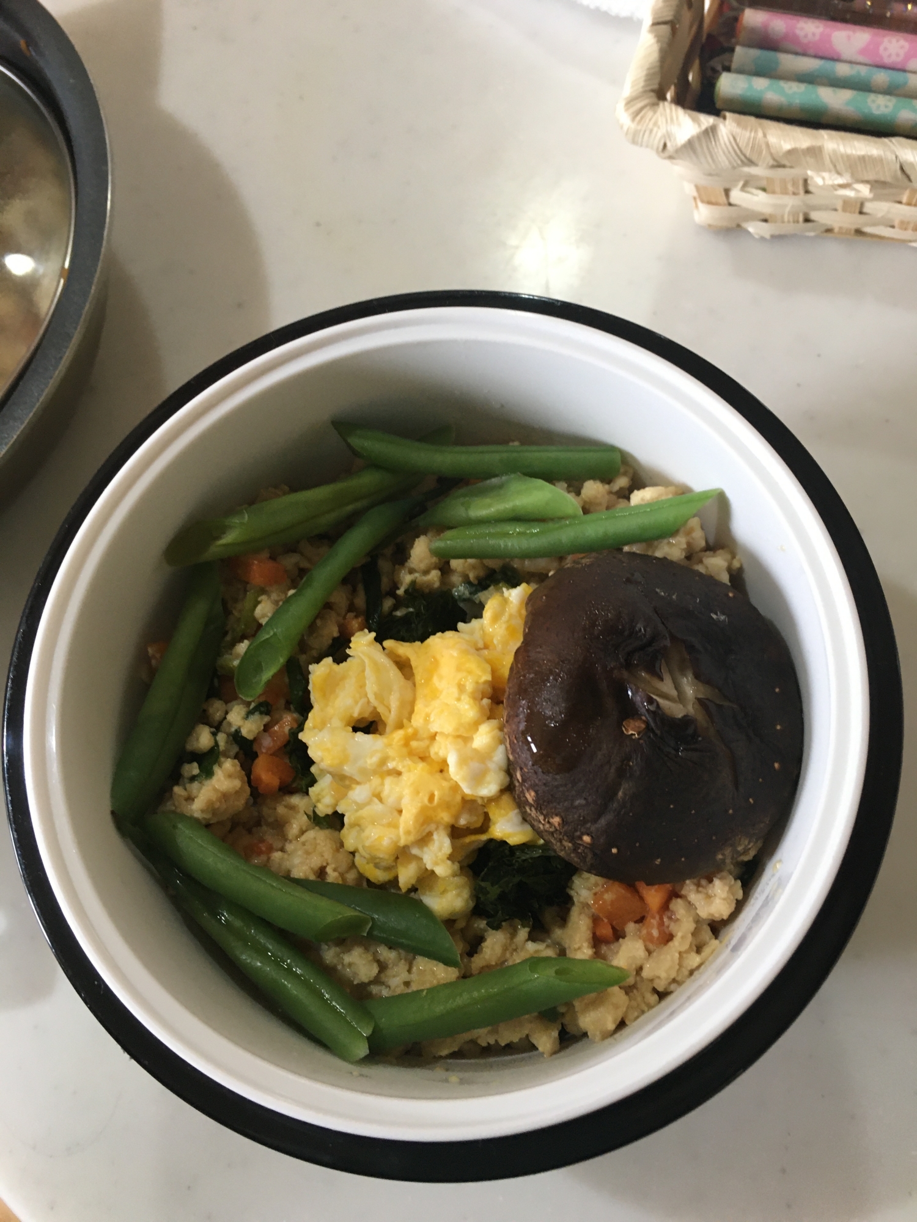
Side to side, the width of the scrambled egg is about 45 millimeters.
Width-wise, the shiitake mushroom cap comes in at 54 millimeters.
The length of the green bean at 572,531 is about 51 millimeters.
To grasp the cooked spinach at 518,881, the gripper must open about 18 millimeters.
